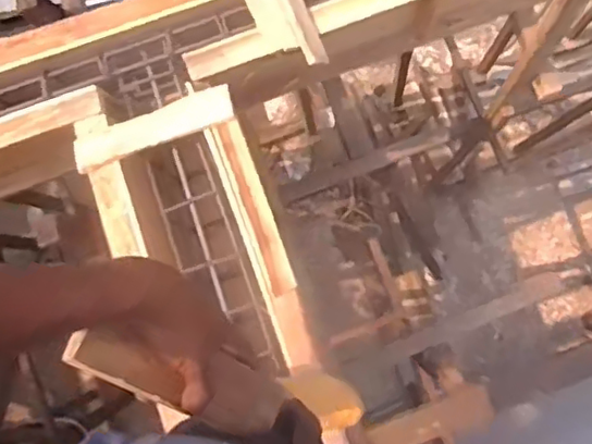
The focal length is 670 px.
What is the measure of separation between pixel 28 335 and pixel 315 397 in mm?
960

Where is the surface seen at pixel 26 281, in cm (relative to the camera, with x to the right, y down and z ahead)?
(-16.9, 3.2, 45.3)

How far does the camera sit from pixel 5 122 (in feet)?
4.823

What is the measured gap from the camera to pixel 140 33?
1474 millimetres

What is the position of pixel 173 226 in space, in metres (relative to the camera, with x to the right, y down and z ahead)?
(-0.261, -0.003, 1.508)

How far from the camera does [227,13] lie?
1445 millimetres

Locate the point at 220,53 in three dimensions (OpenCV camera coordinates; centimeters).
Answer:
(-16.3, -37.5, 143.9)

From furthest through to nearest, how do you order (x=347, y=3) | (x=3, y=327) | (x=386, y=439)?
(x=386, y=439)
(x=347, y=3)
(x=3, y=327)

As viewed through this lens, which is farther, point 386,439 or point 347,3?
point 386,439

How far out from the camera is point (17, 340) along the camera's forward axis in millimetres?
465

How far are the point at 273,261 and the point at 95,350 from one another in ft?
2.849

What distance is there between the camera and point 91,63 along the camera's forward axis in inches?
58.69

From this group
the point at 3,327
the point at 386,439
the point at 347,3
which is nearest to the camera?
the point at 3,327

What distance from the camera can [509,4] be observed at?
1.667 m

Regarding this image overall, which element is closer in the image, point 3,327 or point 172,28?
point 3,327

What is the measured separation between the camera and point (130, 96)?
1.537 m

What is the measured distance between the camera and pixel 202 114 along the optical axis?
1.436 metres

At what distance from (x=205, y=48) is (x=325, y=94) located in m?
0.513

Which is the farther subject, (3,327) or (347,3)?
(347,3)

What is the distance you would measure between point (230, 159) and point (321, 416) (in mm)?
538

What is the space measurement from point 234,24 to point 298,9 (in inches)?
6.06

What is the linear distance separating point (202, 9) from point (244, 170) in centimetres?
37.6

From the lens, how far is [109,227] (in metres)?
1.399
